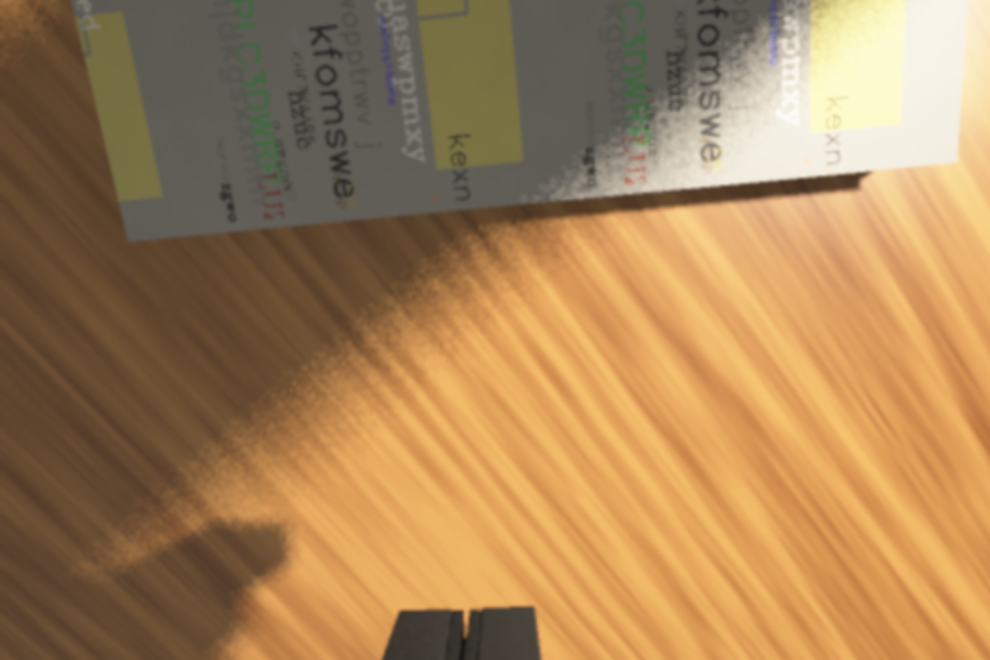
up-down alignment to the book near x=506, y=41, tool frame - Up by 4.2 in
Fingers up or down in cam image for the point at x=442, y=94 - Up
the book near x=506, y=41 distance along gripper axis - 4.7 in
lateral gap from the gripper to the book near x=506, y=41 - Right by 0.2 in
